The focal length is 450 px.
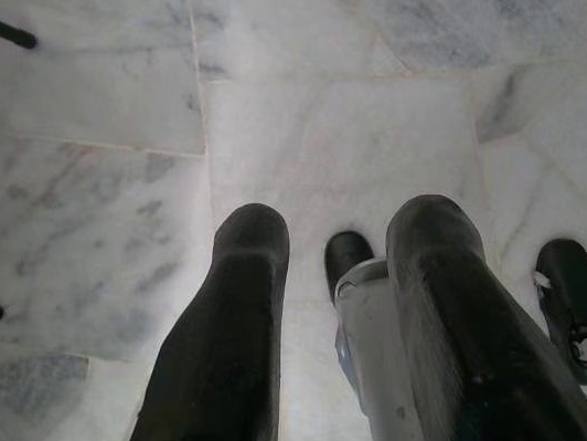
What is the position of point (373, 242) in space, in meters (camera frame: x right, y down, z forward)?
(0.107, 0.029, 0.594)

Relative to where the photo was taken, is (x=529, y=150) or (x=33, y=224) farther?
(x=33, y=224)

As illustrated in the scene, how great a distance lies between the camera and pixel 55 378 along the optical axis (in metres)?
0.650

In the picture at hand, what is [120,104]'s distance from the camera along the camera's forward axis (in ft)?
2.007

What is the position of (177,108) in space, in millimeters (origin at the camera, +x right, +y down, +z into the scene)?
(-158, -152, 605)

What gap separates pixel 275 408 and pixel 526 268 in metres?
0.582

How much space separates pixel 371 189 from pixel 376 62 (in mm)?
168

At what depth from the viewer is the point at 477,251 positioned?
3.29 inches

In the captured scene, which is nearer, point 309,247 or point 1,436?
point 309,247

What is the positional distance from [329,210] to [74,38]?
424 mm

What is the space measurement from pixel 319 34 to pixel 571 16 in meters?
0.326

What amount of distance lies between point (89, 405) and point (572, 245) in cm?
69.2

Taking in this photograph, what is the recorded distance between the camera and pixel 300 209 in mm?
601

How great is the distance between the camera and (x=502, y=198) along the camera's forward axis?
0.576 meters

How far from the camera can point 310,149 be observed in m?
0.595

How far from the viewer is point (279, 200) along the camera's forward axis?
602 millimetres

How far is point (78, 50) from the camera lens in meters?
0.612

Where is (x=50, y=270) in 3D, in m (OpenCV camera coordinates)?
(-0.344, 0.070, 0.640)

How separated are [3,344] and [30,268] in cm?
11.9

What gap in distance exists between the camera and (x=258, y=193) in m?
0.604
